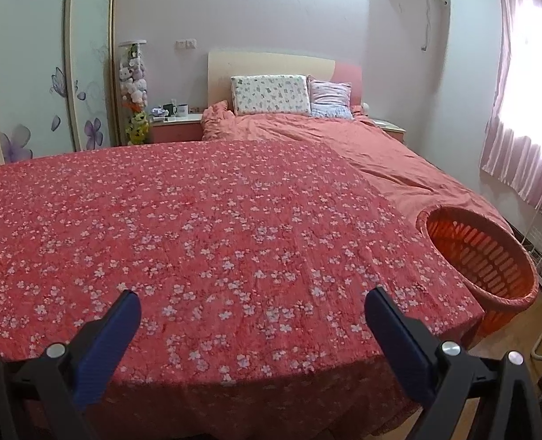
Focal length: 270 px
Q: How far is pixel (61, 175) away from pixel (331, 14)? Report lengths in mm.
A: Looks like 2595 millimetres.
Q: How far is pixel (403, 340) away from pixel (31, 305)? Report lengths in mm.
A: Looks like 309 millimetres.
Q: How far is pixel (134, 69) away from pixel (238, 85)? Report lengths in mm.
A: Looks like 868 millimetres.
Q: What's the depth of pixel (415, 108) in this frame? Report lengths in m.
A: It's 2.659 metres away.
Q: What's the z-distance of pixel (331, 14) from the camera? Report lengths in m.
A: It's 1.968 metres away.
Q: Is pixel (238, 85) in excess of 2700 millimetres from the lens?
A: Nope.
